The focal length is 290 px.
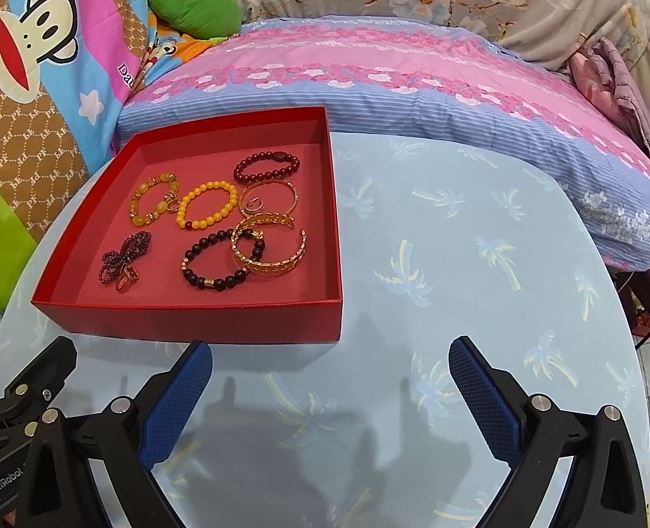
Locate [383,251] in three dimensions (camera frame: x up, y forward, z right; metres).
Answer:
(0.010, 0.222, 0.045)

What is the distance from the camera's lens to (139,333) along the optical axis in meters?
0.168

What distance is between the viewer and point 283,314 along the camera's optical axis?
14.5cm

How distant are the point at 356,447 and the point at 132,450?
12.8 cm

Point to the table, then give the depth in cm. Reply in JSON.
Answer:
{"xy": [448, 250], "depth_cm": 22.1}

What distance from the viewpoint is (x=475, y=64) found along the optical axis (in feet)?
1.736

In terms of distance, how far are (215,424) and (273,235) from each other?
5.84 inches

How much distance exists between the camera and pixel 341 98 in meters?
0.345

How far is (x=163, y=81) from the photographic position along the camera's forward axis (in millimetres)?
447

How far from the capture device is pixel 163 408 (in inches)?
2.63

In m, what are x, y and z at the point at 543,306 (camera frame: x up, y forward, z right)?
(-0.035, 0.185, 0.173)

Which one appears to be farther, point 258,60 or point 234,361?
point 258,60

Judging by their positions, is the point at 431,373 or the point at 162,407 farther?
the point at 431,373

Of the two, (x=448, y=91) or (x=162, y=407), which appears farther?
(x=448, y=91)

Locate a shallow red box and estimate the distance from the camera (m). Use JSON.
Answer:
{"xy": [196, 319], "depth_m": 0.149}

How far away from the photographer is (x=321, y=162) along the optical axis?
0.967ft

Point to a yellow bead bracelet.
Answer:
[208,205]

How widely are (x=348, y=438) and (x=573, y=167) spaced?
477 mm

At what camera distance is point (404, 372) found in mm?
166

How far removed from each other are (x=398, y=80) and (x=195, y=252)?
1.281 feet
